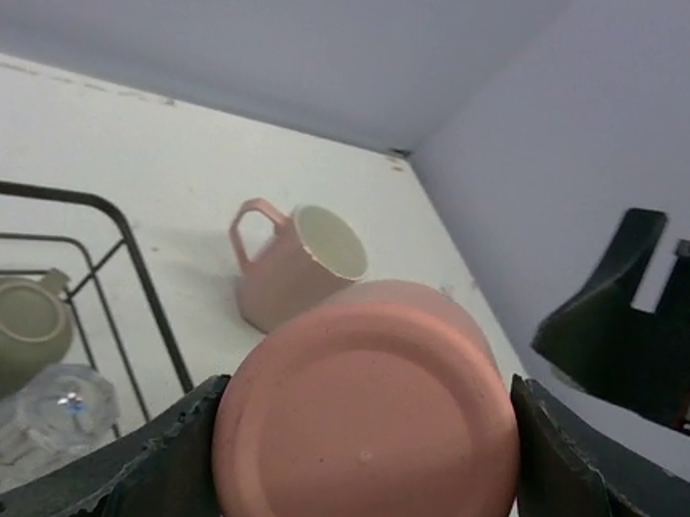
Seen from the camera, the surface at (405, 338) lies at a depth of 119mm.
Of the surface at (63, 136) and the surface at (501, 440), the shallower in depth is the surface at (501, 440).
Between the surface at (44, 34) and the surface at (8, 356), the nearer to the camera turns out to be the surface at (8, 356).
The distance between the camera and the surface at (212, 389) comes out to 143mm.
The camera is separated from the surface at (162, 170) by 633mm.
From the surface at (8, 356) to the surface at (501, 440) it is 316mm.
